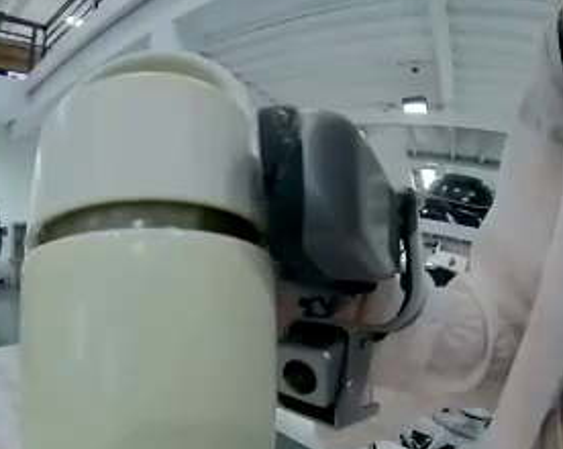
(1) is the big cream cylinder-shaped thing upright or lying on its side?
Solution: it's upright.
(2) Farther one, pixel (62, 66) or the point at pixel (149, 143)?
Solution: Pixel (62, 66)
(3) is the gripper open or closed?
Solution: can't tell, no jaws clearly visible
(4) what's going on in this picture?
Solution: a large cream rounded cylinder fills the left side, next to a grey and black part and a small camera-like device on a bracket, inside a big room with a white ceiling.
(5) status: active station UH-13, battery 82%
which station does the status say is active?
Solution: the active station is UH-13.
